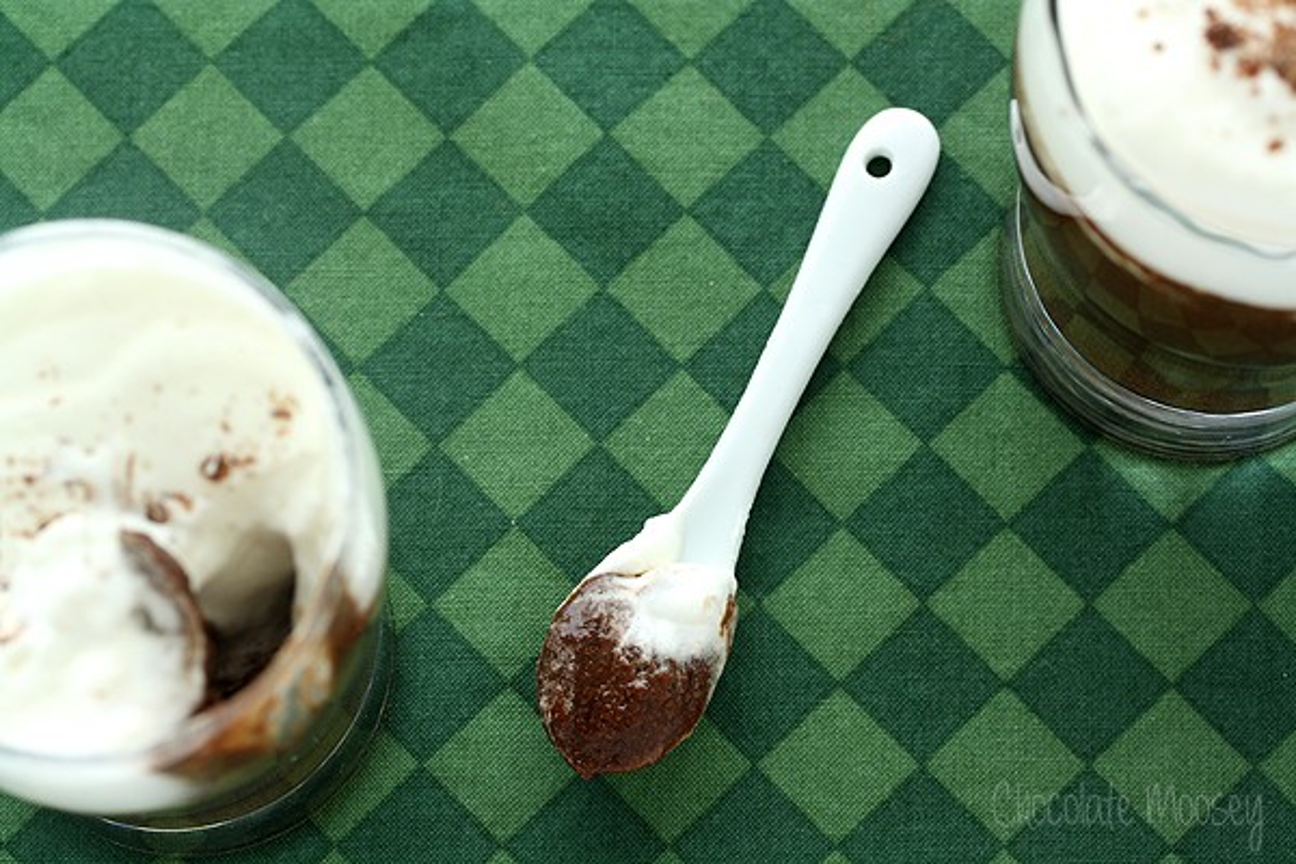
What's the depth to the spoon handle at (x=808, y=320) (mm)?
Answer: about 523 mm
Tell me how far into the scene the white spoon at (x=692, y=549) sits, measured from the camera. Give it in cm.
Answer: about 51.8 cm
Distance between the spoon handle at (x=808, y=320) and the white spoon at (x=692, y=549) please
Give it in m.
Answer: about 0.045 m
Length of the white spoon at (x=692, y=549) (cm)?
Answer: about 12.7 cm
